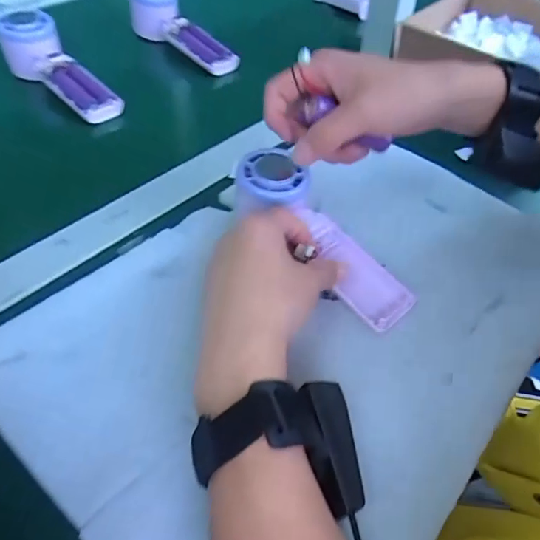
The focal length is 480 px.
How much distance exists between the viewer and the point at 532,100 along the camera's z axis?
325mm

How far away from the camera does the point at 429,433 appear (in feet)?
0.929

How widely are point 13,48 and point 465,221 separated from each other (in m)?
0.492

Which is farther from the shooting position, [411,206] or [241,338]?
[411,206]

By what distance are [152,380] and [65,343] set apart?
0.209 feet

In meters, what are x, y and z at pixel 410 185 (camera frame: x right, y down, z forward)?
(0.130, -0.077, 0.425)

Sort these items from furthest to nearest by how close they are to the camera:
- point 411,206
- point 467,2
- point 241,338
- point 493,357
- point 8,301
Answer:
1. point 467,2
2. point 411,206
3. point 8,301
4. point 493,357
5. point 241,338

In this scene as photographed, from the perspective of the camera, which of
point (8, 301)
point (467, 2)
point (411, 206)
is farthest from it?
point (467, 2)

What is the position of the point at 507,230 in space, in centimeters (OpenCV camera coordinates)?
(21.4, -3.5, 40.6)

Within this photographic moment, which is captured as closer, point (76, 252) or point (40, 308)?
point (40, 308)

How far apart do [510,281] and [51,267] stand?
353 mm

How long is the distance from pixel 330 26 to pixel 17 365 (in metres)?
0.649

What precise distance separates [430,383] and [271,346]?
12.3cm

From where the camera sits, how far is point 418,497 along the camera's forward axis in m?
0.263

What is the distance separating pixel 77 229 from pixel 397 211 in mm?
265

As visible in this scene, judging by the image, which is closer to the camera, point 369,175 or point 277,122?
point 277,122

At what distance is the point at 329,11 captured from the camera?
0.728 meters

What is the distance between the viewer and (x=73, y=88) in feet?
1.671

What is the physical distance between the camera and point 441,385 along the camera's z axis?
0.302 m

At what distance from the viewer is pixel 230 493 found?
216 millimetres

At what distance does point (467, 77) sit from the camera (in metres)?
0.313

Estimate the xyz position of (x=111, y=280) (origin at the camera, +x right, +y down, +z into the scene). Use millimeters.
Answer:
(-111, 8, 354)

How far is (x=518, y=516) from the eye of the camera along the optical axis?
37.5cm
